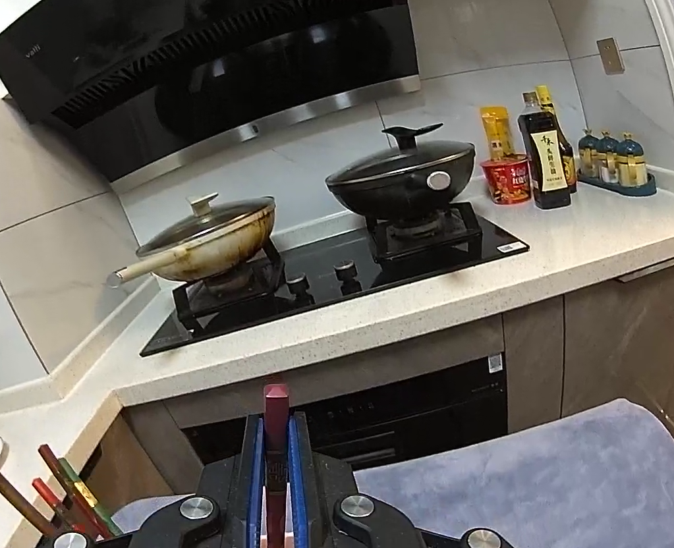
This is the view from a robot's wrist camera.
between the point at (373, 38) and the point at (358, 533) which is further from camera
the point at (373, 38)
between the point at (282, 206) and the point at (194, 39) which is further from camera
the point at (282, 206)
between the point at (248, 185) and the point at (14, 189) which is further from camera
the point at (248, 185)
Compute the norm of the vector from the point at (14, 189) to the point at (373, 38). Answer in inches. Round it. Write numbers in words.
thirty-four inches
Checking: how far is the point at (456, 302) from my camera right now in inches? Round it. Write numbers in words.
twenty-three inches
